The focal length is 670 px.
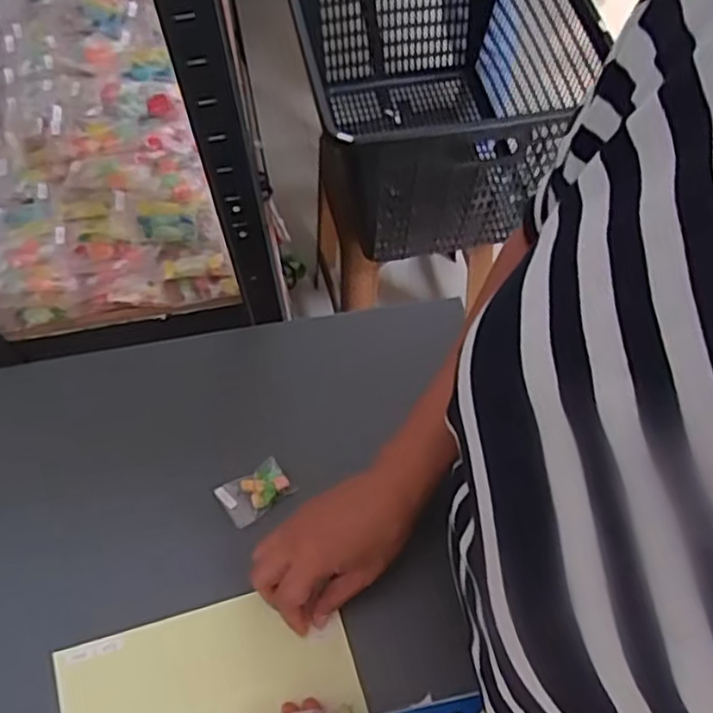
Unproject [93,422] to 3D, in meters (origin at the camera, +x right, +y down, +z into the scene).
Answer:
(-0.223, 0.060, 0.581)

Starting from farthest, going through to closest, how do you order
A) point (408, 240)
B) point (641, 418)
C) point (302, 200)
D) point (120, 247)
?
point (302, 200) → point (408, 240) → point (120, 247) → point (641, 418)

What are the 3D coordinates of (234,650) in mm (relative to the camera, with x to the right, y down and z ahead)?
(-90, 217, 473)

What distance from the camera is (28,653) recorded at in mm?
528

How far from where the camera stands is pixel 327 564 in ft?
1.473

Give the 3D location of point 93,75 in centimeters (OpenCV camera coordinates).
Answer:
(-27.5, -28.8, 77.2)

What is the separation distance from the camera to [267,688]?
45.8 centimetres

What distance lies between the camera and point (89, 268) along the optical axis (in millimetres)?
657

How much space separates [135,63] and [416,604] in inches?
25.36

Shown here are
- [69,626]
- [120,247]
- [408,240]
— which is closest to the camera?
[69,626]

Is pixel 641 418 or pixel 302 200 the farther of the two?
pixel 302 200

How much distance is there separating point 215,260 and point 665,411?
1.648 feet

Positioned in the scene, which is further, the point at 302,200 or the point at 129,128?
the point at 302,200

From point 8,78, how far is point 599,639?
818mm

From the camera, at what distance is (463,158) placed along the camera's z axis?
953 millimetres

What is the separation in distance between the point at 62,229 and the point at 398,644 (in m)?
0.490

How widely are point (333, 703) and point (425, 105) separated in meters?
1.124

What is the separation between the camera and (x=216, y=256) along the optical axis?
2.167 feet

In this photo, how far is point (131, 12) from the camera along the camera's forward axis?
2.762 feet

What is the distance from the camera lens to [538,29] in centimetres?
134.8

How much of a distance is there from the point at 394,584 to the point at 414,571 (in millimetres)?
18

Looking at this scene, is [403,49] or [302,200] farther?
[302,200]

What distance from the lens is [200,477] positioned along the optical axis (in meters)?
0.586
